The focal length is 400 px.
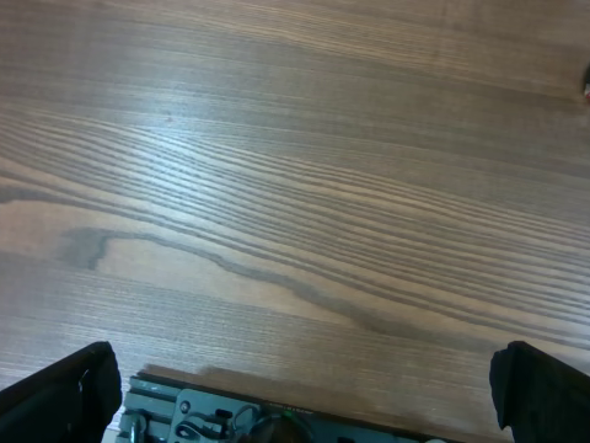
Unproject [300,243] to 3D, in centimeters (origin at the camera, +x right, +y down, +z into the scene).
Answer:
(0.6, 2.1, 39.6)

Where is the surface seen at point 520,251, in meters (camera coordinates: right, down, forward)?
(0.222, 0.030, 0.380)

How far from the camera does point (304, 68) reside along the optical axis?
41.6 cm

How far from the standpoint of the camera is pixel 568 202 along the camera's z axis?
382 millimetres

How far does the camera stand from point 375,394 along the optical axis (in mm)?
374

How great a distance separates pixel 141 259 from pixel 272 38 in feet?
0.87

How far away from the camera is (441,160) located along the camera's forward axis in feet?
1.30

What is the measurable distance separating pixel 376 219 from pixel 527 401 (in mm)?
312

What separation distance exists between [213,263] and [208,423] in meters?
0.14

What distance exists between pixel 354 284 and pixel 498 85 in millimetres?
253

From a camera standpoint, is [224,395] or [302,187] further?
[302,187]

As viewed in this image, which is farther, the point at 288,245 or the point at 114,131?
the point at 114,131

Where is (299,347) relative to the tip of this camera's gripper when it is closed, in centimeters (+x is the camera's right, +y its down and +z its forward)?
(0.1, 8.8, 29.0)

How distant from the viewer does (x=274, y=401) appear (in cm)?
38.0

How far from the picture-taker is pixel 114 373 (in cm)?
9.6

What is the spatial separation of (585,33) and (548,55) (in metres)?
0.05

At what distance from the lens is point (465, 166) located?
1.291 feet

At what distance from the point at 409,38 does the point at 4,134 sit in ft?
1.44

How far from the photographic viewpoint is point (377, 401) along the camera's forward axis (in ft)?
1.23

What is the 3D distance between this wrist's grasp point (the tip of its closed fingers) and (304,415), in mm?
290

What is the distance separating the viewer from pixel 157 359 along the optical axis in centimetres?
39.2

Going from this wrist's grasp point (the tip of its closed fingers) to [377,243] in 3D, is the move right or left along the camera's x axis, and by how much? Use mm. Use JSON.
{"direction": "right", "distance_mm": 79}

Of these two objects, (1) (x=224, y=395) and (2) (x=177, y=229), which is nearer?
(1) (x=224, y=395)

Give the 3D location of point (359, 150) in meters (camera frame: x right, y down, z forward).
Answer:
(0.066, -0.072, 0.403)

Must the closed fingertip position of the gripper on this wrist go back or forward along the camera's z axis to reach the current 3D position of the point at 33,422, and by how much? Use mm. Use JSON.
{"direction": "back", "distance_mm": 24}
